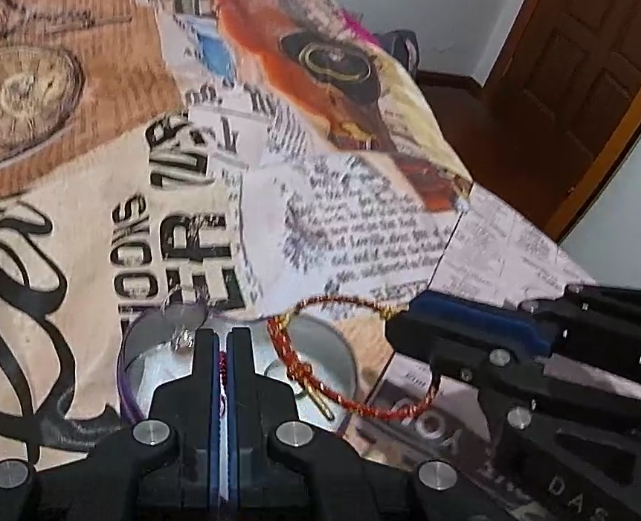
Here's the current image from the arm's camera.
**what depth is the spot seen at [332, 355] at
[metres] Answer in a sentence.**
The camera's distance to the spot seen at [332, 355] comes out to 0.204 meters.

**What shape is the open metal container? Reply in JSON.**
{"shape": "round"}

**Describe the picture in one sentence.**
Black robot grippers work over a round tin holding jewelry, with one holding a red and gold beaded strand, on a bed-like surface covered in a fabric printed with text and pictures.

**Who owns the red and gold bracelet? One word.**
Unknown

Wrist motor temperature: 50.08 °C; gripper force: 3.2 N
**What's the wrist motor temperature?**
50.08 °C

